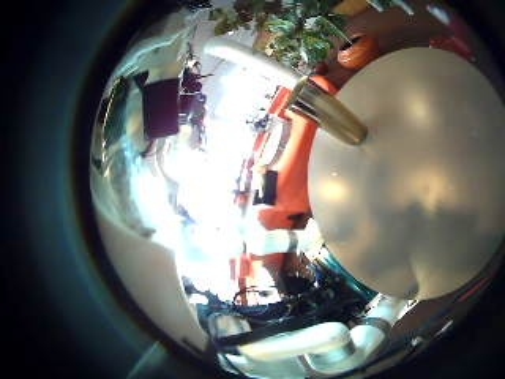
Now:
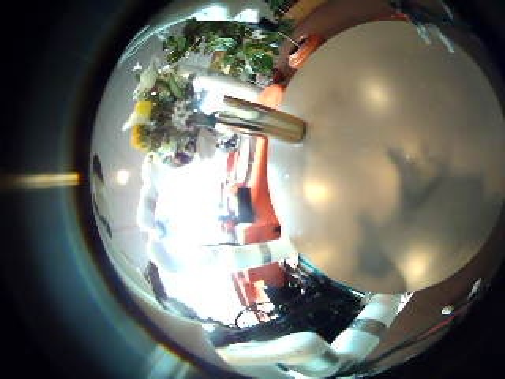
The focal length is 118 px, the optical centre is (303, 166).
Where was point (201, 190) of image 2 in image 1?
[223, 162]
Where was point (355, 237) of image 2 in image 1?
[391, 245]
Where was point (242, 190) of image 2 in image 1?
[270, 173]
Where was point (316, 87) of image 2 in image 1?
[380, 97]
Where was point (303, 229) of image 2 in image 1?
[340, 228]
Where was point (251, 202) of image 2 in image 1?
[276, 187]
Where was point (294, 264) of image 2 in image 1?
[312, 257]
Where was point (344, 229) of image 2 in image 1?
[383, 236]
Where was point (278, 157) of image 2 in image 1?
[328, 154]
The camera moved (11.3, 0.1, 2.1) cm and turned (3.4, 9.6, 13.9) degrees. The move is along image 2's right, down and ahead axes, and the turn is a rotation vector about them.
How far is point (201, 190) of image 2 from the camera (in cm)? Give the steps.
Same point in image 1: (223, 162)
Lens distortion: too large to triangulate
Depth by eye: about 380.4 cm
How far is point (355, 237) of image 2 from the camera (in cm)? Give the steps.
Same point in image 1: (391, 245)
Lens distortion: too large to triangulate
Depth by eye: about 22.8 cm
